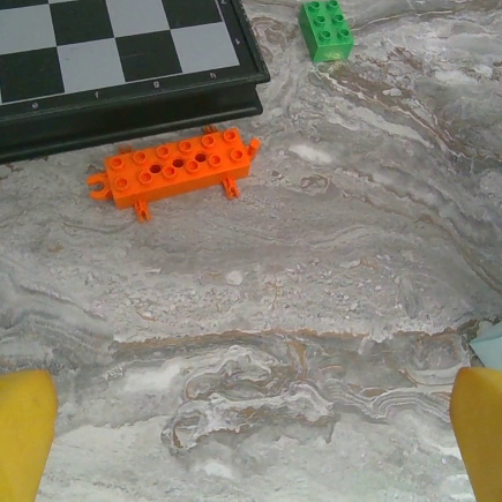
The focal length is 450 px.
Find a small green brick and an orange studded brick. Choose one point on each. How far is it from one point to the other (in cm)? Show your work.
Small green brick: pixel (328, 37), depth ≈ 36.4 cm
Orange studded brick: pixel (141, 178), depth ≈ 30.5 cm
Offset in the image plane ≈ 18.2 cm
Depth offset = 36.4 − 30.5 = 5.9 cm
Straight-line distance = √(offset in the image plane² + depth offset²) = √(18.2² + 5.9²) = 19.1 cm
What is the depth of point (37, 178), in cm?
31.8
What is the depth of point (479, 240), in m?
0.336
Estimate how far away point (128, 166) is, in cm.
30.7
